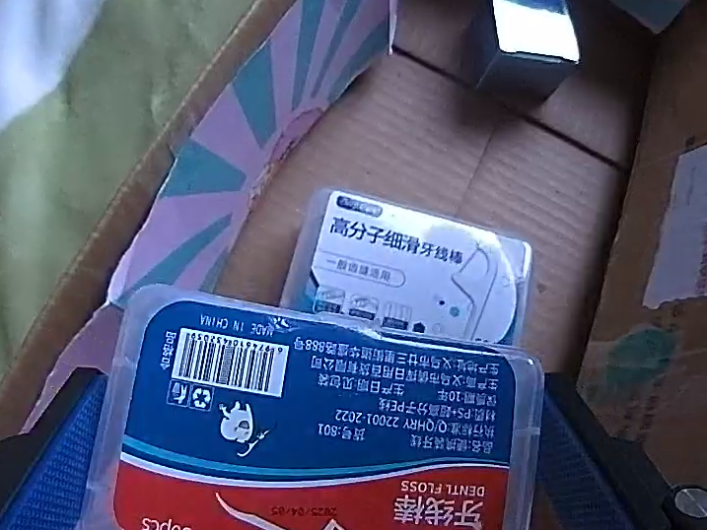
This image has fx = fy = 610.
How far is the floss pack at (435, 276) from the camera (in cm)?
21.6
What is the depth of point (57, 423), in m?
0.089
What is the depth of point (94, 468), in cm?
9.7
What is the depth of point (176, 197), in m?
0.158
